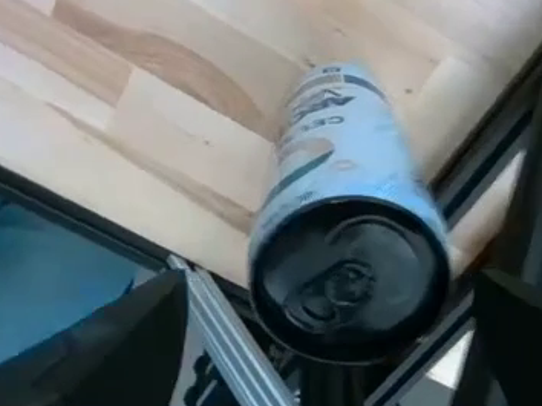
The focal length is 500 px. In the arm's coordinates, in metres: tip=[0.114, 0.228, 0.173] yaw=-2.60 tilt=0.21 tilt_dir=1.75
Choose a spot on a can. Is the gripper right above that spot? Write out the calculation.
Can: pixel (349, 259)
Spot straight below the gripper: (346, 232)
Gap right in the picture ≈ 0.002 m
Gap up in the picture ≈ -0.009 m
Picture right, in the arm's axes = (cos(yaw), sin(yaw)) = (cos(-2.60), sin(-2.60)) = (-0.857, -0.516)
Picture up, in the arm's axes = (-sin(yaw), cos(yaw)) = (0.516, -0.857)
Move = gap right × picture right + gap up × picture up = 0.002 × (-0.857, -0.516) + (-0.009) × (0.516, -0.857) = (-0.006, 0.007) m
New position = tip + move = (0.114, 0.228) + (-0.006, 0.007) = (0.108, 0.235) m
Distance to move = √((-0.006)² + 0.007²) = 0.009 m
Lined up (within 0.02 m)? 0.009 < 0.02, so yes
